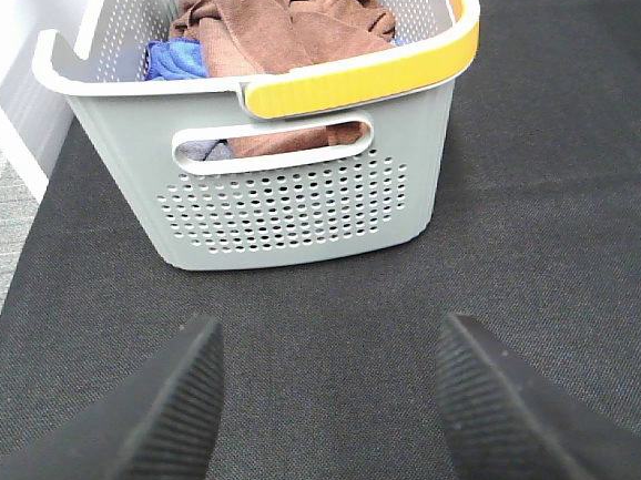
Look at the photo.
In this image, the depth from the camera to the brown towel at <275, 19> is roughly 50 centimetres.
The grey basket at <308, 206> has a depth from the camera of 38 centimetres.
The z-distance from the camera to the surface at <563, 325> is 40 centimetres.
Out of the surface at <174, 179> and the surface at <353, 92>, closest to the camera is the surface at <353, 92>.
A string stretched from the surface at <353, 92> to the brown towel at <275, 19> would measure 25 centimetres.
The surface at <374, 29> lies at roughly 55 centimetres from the camera.
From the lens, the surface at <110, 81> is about 42 centimetres away.
